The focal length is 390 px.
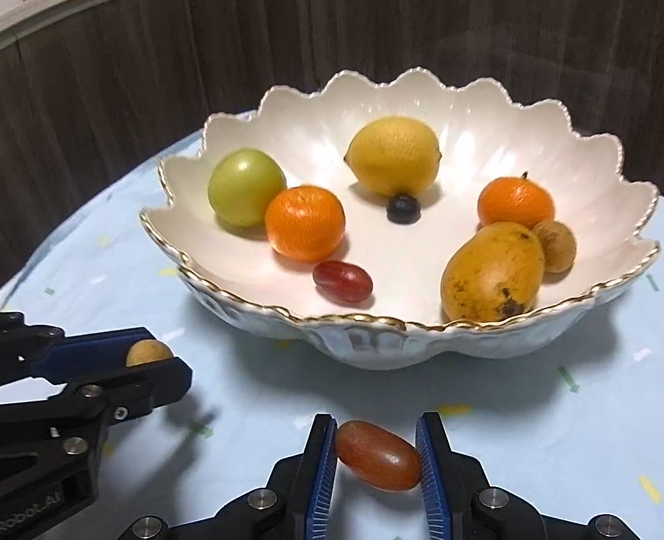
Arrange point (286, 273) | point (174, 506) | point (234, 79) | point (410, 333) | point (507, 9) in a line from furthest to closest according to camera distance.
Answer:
1. point (234, 79)
2. point (507, 9)
3. point (286, 273)
4. point (174, 506)
5. point (410, 333)

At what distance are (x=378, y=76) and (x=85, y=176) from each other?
0.66m

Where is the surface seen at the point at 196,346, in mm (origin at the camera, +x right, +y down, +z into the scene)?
(-73, 38, 195)

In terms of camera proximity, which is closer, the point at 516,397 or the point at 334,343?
the point at 334,343

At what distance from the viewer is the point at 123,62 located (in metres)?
0.71

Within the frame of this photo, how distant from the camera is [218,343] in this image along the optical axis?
0.640 feet

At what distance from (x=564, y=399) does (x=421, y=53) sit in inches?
24.54

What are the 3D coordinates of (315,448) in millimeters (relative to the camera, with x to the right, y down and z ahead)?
(-5, 46, 94)

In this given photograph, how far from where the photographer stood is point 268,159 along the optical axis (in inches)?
8.78

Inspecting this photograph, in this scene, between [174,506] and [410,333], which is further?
[174,506]

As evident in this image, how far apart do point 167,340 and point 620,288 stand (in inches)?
8.64

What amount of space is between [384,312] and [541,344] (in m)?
0.08

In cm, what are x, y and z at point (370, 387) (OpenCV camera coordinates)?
(1.7, 5.2, 16.6)

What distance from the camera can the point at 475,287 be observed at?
0.15m

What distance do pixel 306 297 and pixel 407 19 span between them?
58.8cm

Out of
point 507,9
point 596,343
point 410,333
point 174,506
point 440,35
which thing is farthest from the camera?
point 440,35

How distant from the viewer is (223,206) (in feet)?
0.73

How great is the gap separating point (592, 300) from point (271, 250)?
176 millimetres

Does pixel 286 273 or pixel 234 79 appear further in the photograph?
pixel 234 79

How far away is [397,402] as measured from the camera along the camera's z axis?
0.16 metres

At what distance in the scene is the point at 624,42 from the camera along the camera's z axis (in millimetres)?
372

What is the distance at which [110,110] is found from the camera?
73.6cm

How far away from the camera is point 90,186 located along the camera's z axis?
0.76m
